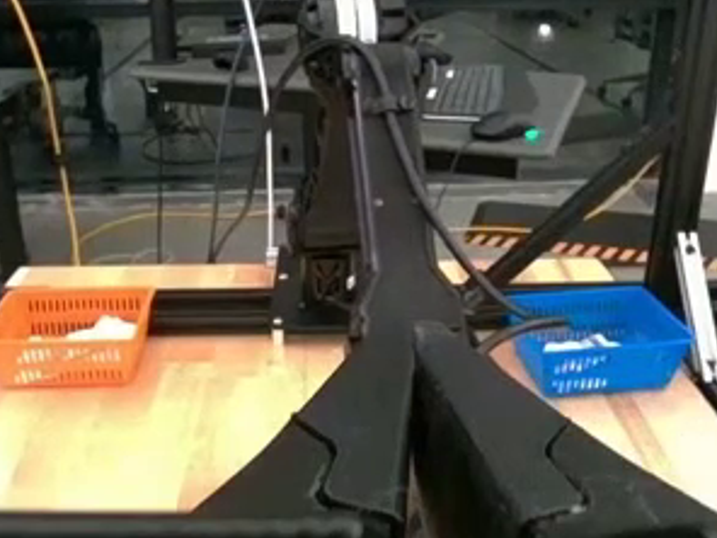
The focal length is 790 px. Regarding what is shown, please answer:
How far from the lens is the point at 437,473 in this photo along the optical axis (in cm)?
8.6

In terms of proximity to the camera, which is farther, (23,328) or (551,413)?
(23,328)

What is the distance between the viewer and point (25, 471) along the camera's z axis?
0.645 meters

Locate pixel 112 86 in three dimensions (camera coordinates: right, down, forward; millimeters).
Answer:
(-1041, -774, 3248)

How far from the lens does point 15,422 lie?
0.704 meters

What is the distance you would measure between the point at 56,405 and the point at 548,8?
3070 mm

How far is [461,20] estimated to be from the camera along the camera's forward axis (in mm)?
3326

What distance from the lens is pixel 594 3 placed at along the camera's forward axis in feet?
10.843

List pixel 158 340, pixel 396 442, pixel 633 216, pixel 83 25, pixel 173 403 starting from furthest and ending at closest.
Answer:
pixel 83 25 > pixel 633 216 > pixel 158 340 > pixel 173 403 > pixel 396 442

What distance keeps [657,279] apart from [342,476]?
2.683 ft

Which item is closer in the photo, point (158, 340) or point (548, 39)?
point (158, 340)

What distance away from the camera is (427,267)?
1.566 ft

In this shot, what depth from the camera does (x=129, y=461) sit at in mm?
658

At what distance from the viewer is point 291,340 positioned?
32.68 inches

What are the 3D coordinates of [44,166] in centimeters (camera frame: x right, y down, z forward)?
(-126.8, -41.7, 311.2)

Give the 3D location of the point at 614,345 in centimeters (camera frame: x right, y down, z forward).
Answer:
(23.2, 6.9, 72.5)

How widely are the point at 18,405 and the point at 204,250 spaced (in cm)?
212.0

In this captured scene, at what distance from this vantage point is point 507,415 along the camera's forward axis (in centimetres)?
7.6

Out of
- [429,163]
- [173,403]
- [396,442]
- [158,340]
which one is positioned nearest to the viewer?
[396,442]

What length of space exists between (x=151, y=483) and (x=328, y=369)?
0.215 m

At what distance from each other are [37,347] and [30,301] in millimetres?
108

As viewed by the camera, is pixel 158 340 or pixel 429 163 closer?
pixel 158 340

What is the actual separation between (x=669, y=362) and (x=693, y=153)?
0.661ft
